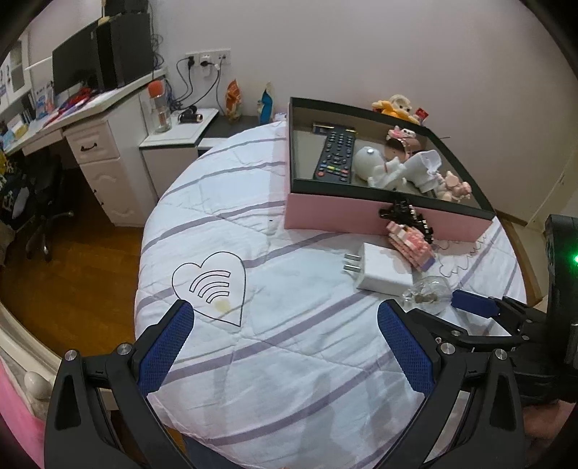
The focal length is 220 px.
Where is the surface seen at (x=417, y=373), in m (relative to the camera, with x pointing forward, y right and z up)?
(0.062, 0.052, -0.053)

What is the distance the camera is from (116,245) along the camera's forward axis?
987mm

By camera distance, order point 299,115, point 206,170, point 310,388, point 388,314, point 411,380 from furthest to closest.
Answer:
point 299,115 > point 206,170 > point 310,388 > point 388,314 > point 411,380

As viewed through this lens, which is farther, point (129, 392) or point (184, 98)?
point (184, 98)

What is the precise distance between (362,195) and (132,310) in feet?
3.43

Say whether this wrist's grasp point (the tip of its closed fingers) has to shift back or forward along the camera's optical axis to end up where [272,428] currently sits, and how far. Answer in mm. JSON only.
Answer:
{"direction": "back", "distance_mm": 21}

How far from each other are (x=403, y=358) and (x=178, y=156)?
1034mm

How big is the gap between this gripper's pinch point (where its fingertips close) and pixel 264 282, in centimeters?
5.1

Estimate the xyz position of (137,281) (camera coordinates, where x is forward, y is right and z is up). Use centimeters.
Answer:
(89.3, -70.6, -21.2)

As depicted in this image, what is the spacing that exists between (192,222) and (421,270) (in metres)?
0.23

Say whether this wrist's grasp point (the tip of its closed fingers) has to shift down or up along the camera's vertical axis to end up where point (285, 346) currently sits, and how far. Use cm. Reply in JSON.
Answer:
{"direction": "down", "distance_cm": 4.4}

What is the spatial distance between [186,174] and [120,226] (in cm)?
117.0

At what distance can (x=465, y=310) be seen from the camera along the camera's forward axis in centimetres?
15.9

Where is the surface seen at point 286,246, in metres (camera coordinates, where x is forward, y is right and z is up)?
(0.204, 0.003, -0.008)

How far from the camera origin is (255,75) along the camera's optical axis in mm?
900

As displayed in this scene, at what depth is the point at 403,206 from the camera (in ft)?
0.58

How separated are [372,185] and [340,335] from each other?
0.17m

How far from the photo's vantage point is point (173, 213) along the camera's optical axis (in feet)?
0.70

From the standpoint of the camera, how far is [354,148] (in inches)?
12.97

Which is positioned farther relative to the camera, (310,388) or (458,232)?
(458,232)

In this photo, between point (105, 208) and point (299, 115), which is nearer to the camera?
point (299, 115)

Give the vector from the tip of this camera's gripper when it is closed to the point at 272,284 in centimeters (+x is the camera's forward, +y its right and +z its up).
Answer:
(4.8, -0.9, -0.3)

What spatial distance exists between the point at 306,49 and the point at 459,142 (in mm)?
1144

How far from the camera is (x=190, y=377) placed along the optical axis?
126 millimetres

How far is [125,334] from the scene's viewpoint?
0.73 meters

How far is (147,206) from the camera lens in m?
1.00

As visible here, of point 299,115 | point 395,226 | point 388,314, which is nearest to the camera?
point 388,314
